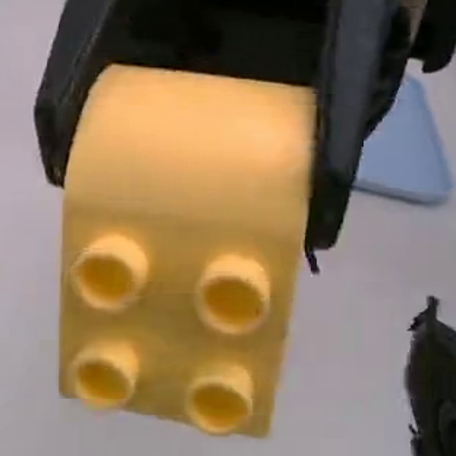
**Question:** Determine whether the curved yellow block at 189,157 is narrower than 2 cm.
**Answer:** No.

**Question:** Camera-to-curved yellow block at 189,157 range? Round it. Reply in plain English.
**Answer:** Its depth is about 8 cm.

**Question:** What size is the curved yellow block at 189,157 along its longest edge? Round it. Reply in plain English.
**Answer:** I'd say 5 cm.

